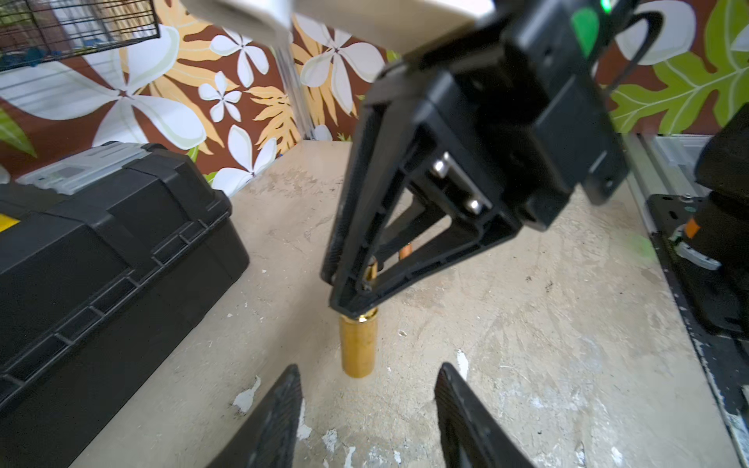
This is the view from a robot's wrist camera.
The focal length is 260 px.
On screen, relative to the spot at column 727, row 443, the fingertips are higher.
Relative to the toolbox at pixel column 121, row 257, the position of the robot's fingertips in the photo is lower.
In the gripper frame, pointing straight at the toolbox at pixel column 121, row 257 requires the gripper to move down.
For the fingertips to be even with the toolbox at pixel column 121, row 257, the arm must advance 15 cm.
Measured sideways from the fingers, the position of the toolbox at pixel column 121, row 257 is 24 cm left.
